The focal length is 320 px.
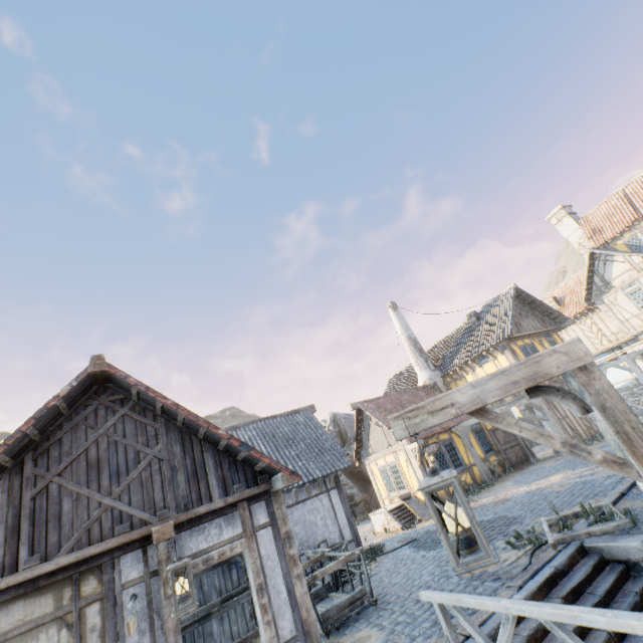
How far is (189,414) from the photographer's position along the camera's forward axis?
232 inches

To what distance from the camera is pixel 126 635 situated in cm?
478

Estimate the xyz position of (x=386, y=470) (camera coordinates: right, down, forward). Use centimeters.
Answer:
(334, 769, 1658)

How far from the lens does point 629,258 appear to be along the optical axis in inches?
809

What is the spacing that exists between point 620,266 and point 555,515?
68.7ft

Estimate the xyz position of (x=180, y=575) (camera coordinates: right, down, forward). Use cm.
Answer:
(-235, 422, 535)

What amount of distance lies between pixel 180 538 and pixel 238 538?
101 cm

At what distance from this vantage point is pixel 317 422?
14.5 metres

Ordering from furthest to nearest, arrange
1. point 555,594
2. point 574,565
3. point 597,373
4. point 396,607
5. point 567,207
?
1. point 567,207
2. point 396,607
3. point 574,565
4. point 555,594
5. point 597,373

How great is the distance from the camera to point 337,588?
8750 millimetres

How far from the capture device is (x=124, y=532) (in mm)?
5145

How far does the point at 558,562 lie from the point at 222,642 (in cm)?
795

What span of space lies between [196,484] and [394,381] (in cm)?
2349

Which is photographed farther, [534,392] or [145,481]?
[145,481]

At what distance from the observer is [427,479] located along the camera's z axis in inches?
89.0

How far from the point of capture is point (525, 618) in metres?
5.12

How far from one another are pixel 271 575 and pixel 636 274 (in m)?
26.5

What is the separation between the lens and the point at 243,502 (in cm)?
623

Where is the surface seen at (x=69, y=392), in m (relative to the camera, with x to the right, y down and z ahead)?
(-4.24, 1.19, 5.41)

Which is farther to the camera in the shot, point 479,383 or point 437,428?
point 437,428

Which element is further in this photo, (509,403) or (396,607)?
(509,403)

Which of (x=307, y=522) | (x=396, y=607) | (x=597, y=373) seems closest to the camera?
(x=597, y=373)

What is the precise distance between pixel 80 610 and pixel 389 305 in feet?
69.8
